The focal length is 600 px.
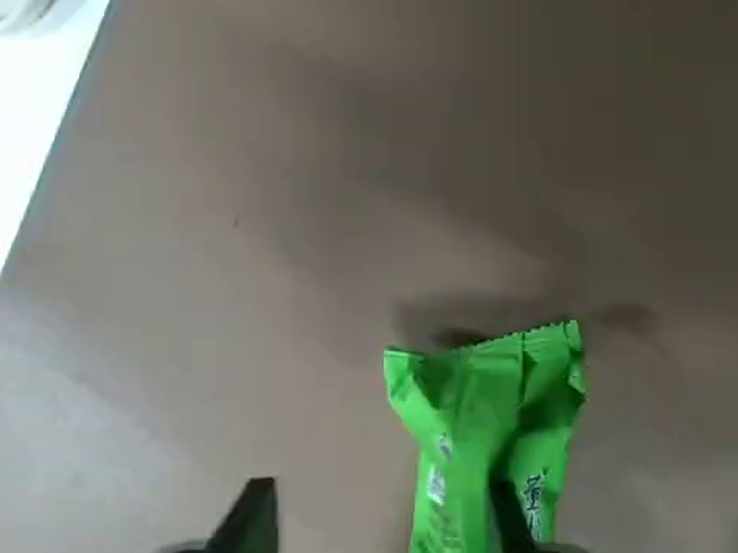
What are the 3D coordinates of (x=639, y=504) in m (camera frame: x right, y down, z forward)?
(0.082, 0.070, 0.175)

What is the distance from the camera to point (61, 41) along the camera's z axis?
0.829 feet

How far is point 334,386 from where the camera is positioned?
208 mm

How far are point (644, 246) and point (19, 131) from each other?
24.6 centimetres

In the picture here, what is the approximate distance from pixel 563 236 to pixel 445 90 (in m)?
0.062

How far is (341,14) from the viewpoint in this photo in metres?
0.212

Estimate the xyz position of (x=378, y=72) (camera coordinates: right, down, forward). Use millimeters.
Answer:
(3, -70, 207)

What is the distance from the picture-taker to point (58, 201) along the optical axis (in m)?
0.249

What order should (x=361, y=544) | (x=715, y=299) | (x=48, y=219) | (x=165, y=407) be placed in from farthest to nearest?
(x=48, y=219) > (x=165, y=407) > (x=361, y=544) > (x=715, y=299)

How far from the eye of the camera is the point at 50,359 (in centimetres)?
24.7

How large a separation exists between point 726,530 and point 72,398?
0.236 meters

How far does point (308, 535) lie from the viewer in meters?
0.209

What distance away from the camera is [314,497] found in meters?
0.209

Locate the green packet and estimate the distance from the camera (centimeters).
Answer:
(487,443), 15.3 centimeters

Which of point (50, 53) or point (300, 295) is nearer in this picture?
point (300, 295)

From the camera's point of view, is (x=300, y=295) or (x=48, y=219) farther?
(x=48, y=219)

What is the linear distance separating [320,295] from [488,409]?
0.078 meters

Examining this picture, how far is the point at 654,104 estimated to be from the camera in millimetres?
178
